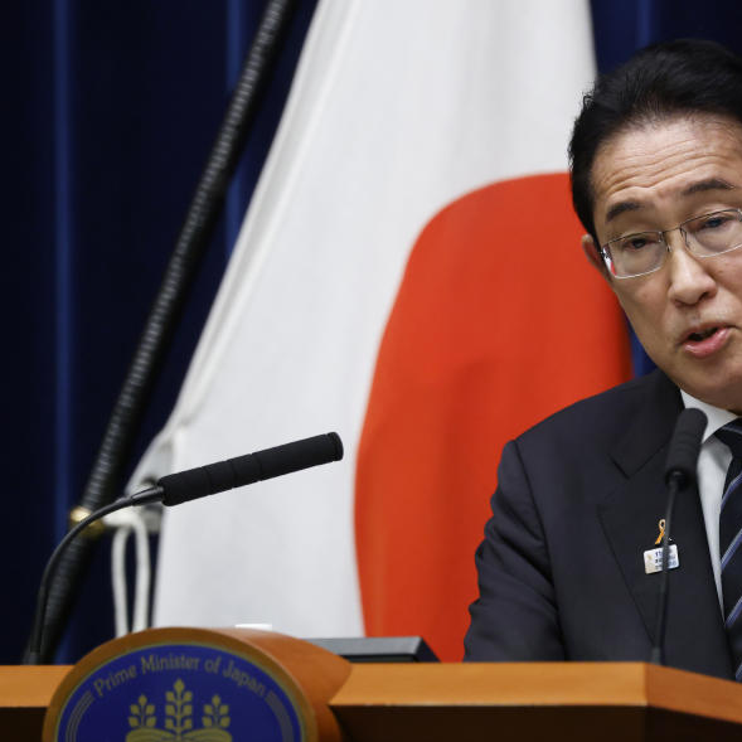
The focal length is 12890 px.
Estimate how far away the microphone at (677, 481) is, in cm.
900.3
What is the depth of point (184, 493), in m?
9.05
